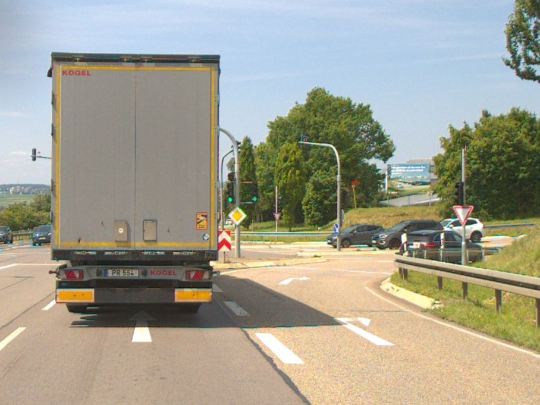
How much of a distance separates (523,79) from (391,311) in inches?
213

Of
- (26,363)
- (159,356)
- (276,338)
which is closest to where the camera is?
(26,363)

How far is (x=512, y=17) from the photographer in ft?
63.4

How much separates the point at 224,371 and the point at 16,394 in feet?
8.03

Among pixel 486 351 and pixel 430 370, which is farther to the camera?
pixel 486 351

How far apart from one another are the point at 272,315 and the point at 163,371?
6.77 meters

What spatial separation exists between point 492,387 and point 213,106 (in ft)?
19.5

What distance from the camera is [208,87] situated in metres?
14.3

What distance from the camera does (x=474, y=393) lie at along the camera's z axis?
30.9ft

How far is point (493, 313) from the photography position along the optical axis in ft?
53.5

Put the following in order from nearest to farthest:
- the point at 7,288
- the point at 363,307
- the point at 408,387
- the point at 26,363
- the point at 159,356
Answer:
the point at 408,387 → the point at 26,363 → the point at 159,356 → the point at 363,307 → the point at 7,288

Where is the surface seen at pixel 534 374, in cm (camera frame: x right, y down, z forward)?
(281, 176, 1060)

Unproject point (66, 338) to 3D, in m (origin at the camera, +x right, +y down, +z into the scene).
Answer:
(-2.82, 1.82, 13.16)

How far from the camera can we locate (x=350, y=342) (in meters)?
13.2

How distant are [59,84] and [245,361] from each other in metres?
5.23

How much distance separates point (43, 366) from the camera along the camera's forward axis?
10470mm

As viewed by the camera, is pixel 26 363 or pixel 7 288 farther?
pixel 7 288

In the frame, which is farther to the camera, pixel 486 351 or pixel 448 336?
pixel 448 336

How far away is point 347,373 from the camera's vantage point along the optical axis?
10381 mm

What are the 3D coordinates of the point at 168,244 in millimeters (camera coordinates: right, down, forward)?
(-1499, 597, 14086)

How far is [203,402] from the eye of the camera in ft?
27.6

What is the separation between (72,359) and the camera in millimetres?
11033

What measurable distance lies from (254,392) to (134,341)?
4.14 meters
